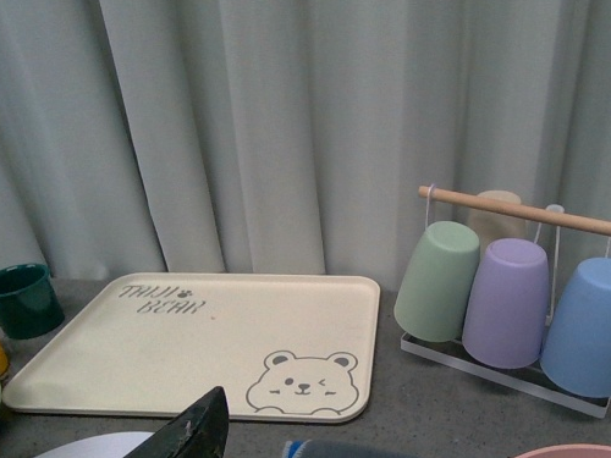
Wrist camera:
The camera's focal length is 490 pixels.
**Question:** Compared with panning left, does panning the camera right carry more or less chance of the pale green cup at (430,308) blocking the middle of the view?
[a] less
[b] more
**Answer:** b

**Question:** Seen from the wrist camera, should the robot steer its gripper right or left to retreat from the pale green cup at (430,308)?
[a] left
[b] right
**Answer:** a

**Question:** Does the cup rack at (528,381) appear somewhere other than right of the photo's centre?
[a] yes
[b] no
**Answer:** b

